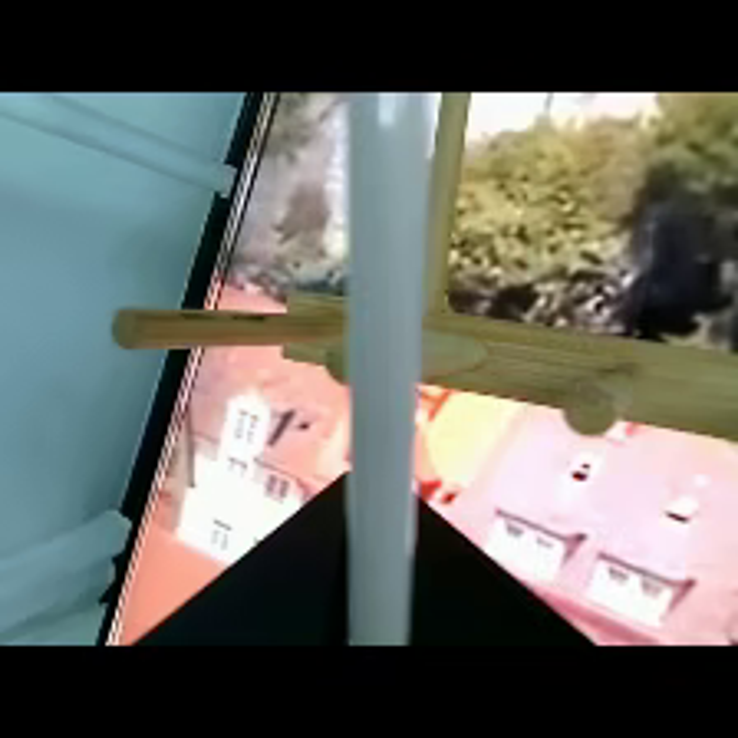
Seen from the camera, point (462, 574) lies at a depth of 126 mm.
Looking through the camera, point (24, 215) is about 254 mm away.
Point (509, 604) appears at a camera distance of 120 mm.
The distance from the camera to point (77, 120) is 244 mm.
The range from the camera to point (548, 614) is 120 mm.
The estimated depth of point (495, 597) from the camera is 121 mm.
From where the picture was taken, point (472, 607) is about 120 mm away.
